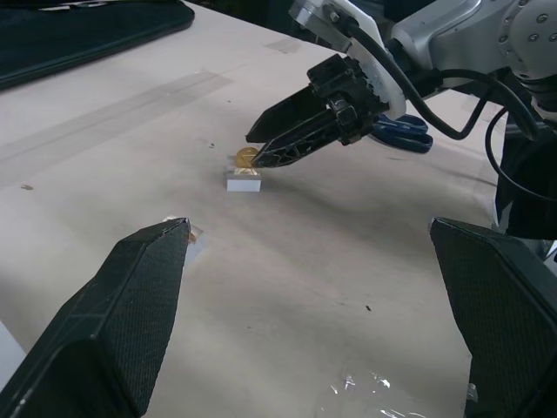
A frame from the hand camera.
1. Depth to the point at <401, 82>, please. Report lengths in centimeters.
21 centimeters
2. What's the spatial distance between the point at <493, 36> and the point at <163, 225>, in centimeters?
23 centimeters
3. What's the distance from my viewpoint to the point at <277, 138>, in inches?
11 inches
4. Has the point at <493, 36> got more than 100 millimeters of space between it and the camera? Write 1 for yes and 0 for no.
1
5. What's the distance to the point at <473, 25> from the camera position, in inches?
8 inches
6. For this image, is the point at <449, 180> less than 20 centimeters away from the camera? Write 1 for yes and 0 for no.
0
